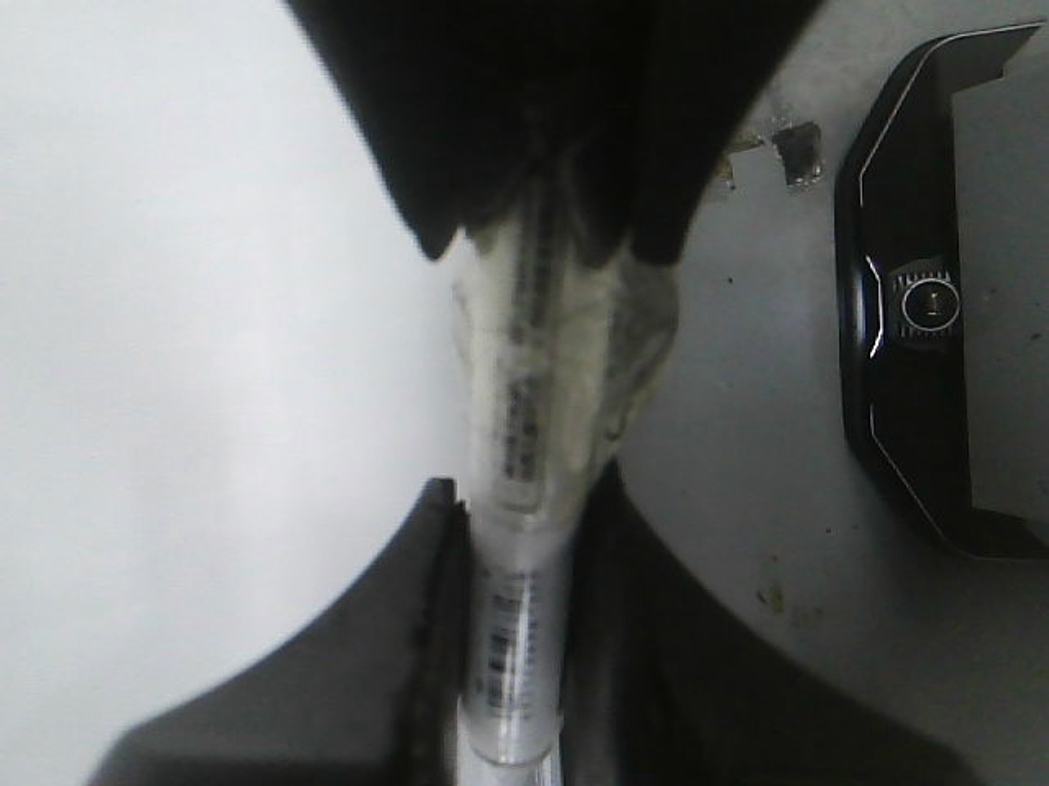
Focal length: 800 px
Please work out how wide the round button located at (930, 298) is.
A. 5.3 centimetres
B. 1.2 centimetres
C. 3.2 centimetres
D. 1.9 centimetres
A

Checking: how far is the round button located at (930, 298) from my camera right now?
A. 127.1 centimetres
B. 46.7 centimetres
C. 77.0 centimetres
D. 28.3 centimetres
C

